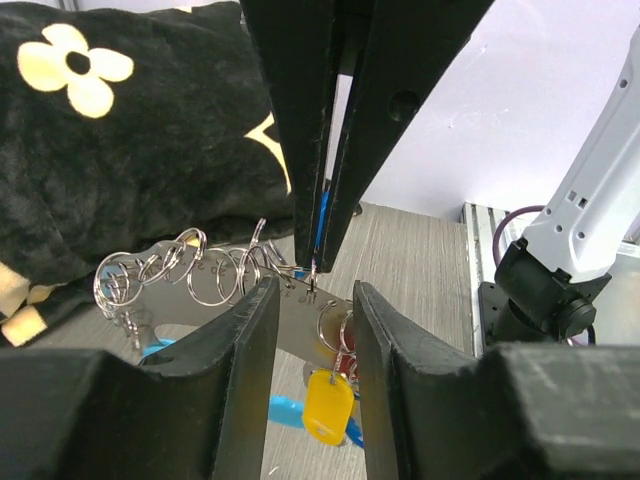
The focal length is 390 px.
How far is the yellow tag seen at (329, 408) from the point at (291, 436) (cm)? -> 22.7 centimetres
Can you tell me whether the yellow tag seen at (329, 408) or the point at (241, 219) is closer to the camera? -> the yellow tag seen at (329, 408)
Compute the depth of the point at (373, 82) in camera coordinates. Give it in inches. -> 3.7 inches
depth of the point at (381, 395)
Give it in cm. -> 7.7 centimetres
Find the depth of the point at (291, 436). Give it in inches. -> 14.1 inches
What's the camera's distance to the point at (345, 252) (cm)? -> 57.0 centimetres
